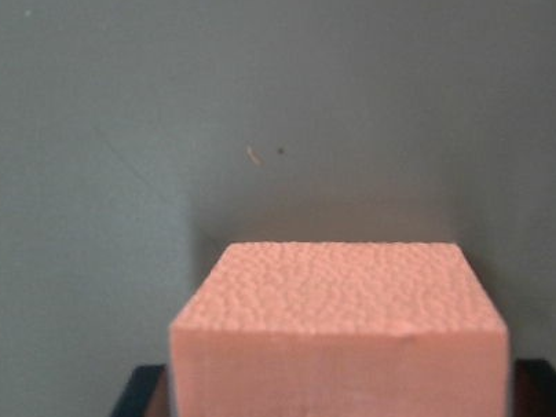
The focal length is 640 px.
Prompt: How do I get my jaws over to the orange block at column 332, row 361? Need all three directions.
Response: 4 millimeters to the left, 26 millimeters up, 45 millimeters back

